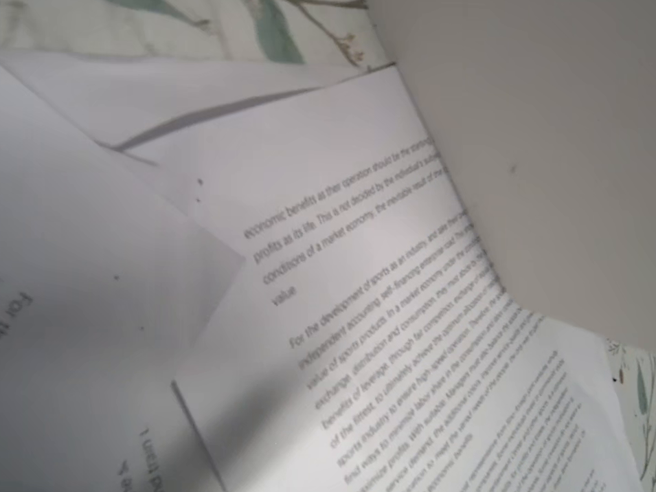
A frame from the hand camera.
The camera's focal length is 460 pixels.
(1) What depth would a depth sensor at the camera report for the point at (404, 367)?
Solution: Its depth is about 160mm.
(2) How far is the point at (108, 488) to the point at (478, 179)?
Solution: I get 152mm.
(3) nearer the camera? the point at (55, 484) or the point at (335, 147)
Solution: It looks like the point at (55, 484) is nearer.
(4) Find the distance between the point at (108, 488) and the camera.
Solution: About 96mm from the camera.
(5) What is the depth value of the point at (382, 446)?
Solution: Somewhere near 148mm.
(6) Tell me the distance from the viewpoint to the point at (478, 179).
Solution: I'd estimate 180mm.
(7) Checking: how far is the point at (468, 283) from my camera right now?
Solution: 192mm or so.
